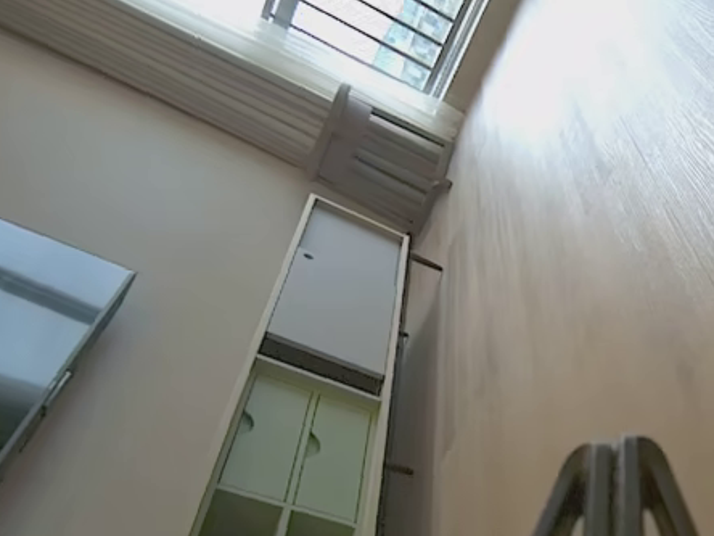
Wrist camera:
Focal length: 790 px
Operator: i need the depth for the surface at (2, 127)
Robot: The camera is 326.7 centimeters from the surface at (2, 127).
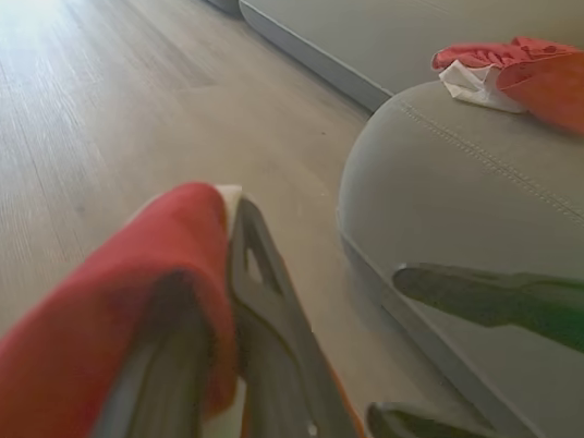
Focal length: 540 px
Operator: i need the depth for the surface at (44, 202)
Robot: The camera is 94.9 centimeters from the surface at (44, 202).
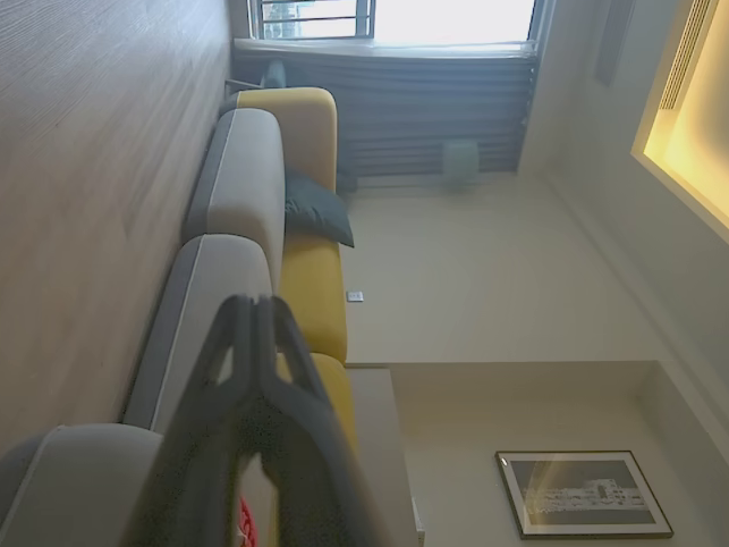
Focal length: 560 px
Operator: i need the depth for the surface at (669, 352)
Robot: The camera is 310.7 centimeters from the surface at (669, 352).
